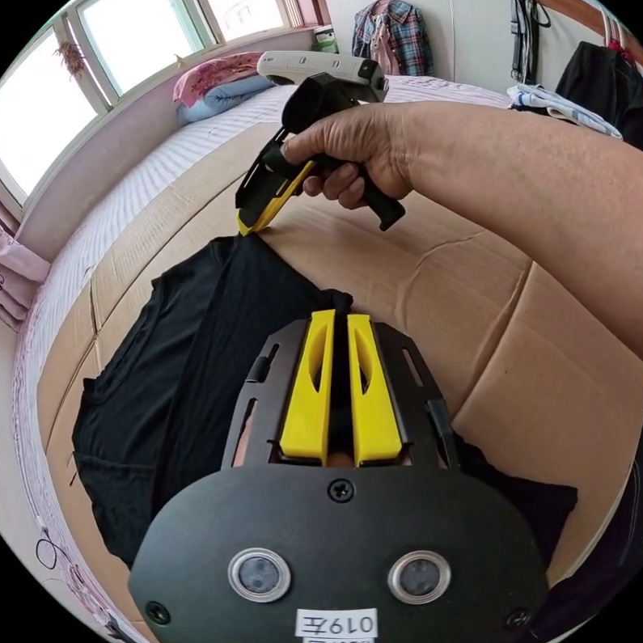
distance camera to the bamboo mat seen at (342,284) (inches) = not found
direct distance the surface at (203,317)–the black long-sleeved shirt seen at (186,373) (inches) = 3.7
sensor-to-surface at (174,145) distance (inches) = 43.1
